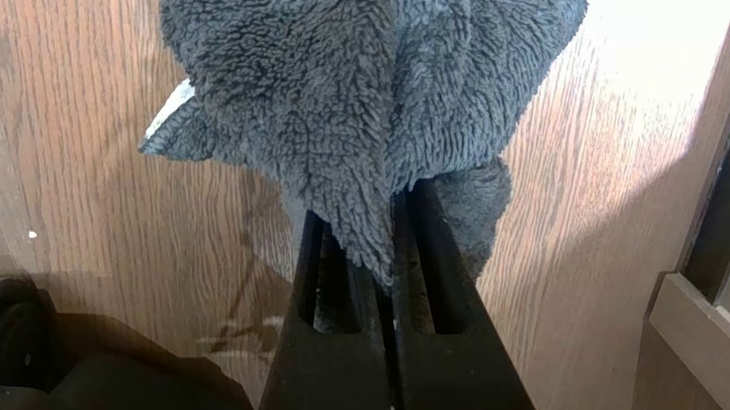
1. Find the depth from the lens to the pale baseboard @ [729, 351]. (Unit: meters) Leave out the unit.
0.565
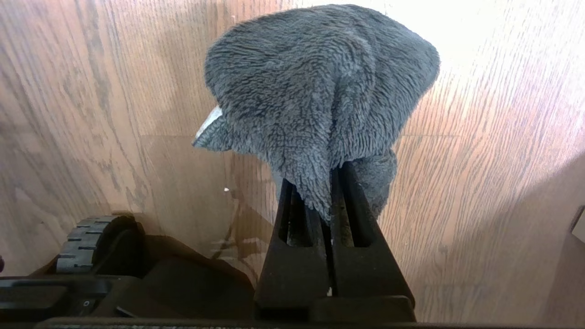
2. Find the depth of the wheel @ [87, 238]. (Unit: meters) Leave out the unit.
0.451
